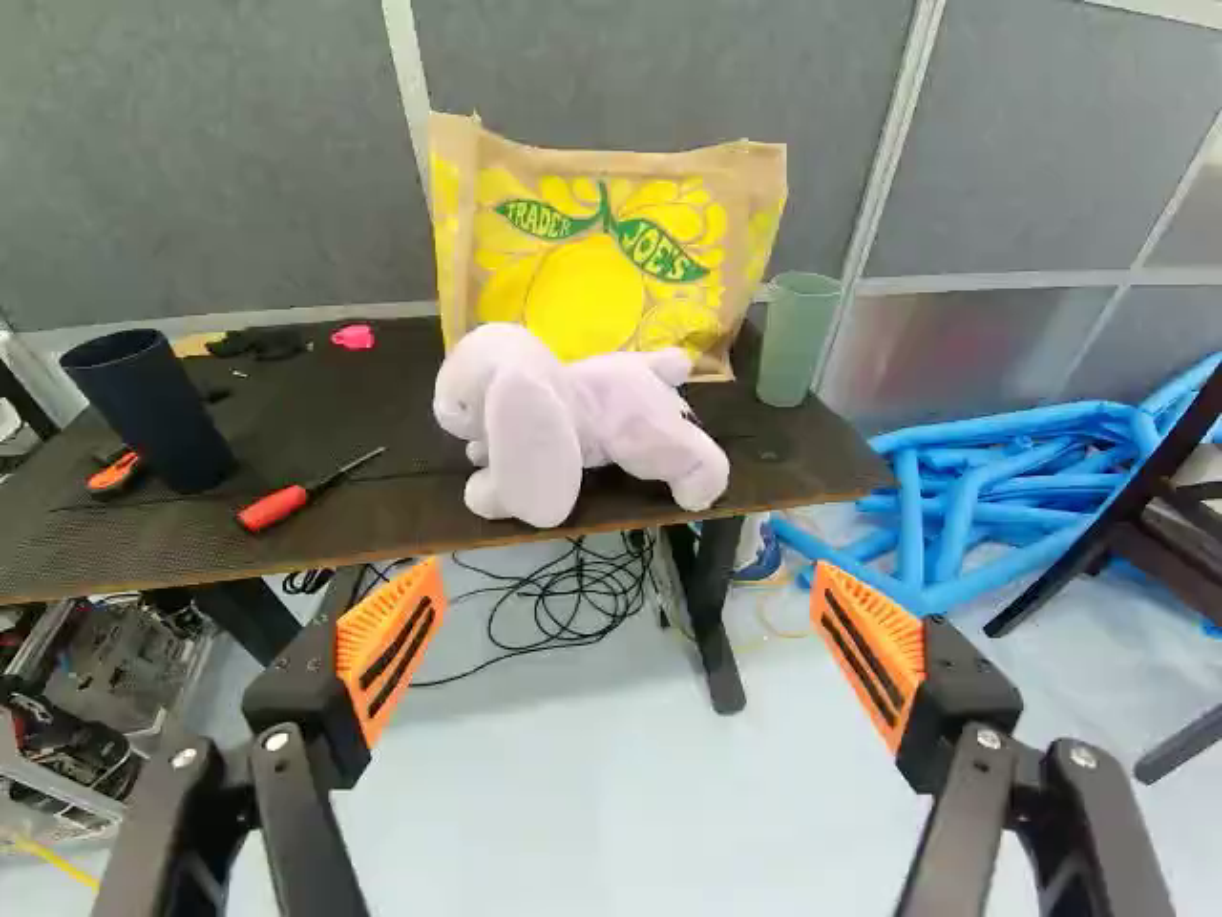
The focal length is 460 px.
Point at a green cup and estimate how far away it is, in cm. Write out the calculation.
Position in the image: (797, 337)
Opposite edges: (789, 406), (808, 274)
Apparent span = √((808 − 789)² + (406 − 274)²) = 133 px
True span ≈ 18.0 cm
Depth = focal length × true span / apparent span = 460 × 18.0 / 133 = 62.3 cm
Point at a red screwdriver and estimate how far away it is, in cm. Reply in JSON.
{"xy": [287, 503], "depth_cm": 49.6}
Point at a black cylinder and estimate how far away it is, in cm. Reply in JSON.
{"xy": [149, 407], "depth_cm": 45.8}
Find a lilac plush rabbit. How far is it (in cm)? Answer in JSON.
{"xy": [573, 430], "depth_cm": 43.4}
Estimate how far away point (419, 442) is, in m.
0.602
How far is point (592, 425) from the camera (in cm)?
46.5
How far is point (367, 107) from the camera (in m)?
0.724
